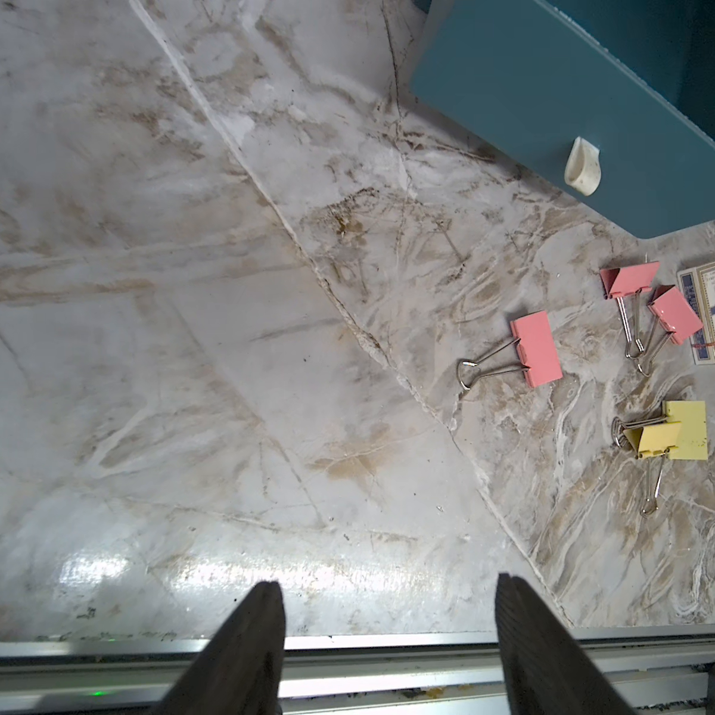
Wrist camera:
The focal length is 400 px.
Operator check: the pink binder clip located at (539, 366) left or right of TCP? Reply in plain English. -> Right, judging by the image.
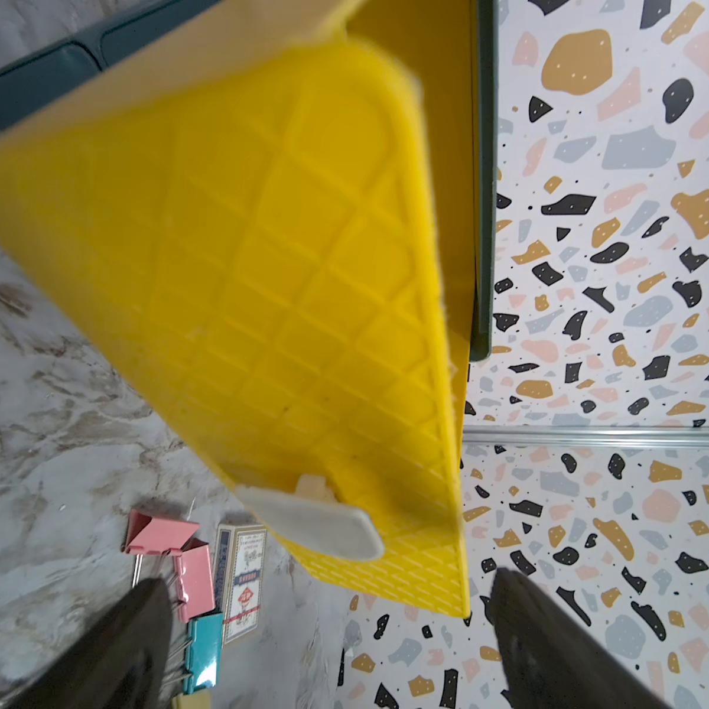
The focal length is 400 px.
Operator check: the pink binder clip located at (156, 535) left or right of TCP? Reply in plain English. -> Left, judging by the image.
